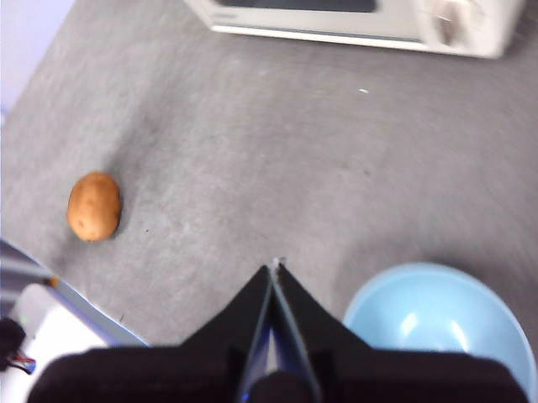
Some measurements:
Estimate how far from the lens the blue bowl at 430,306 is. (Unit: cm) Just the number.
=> 29.7
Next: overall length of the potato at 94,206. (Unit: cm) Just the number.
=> 9.0
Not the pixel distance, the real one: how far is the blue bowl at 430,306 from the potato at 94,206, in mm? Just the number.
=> 401
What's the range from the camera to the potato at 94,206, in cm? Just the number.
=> 47.9
